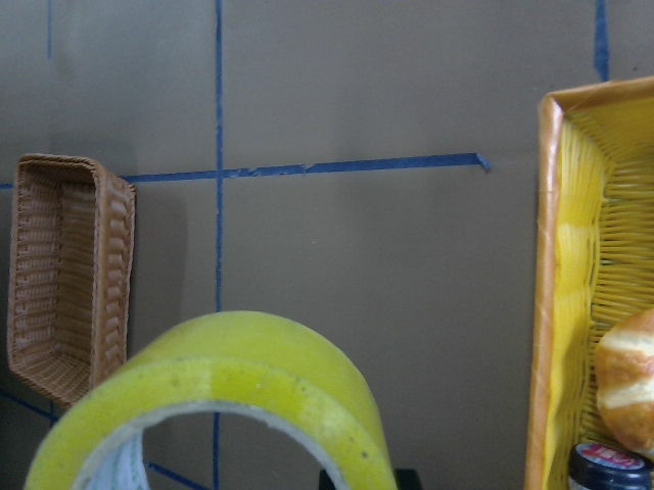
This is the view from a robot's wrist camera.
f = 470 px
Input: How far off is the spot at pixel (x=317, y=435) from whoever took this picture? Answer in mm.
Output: 105
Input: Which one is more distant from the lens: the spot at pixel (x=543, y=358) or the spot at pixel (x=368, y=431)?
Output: spot at pixel (x=543, y=358)
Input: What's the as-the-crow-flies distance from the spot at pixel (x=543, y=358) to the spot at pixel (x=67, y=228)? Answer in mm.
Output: 705
